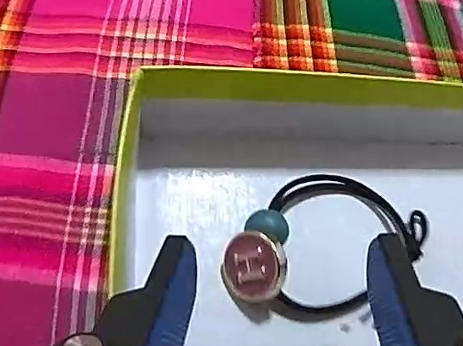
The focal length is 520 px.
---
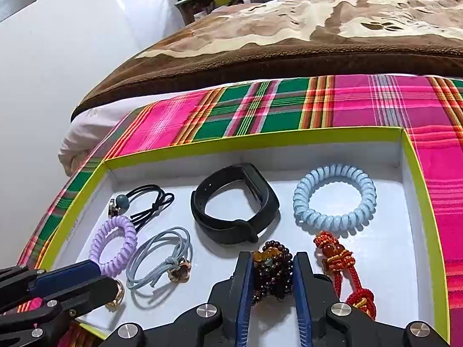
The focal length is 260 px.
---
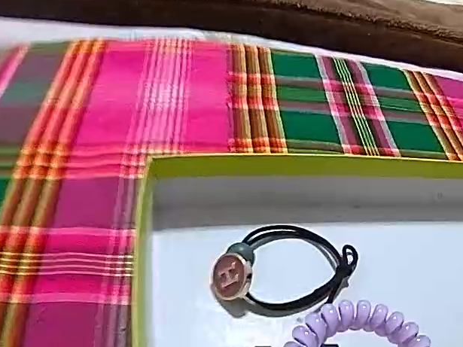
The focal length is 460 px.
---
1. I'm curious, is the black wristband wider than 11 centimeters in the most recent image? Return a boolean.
False
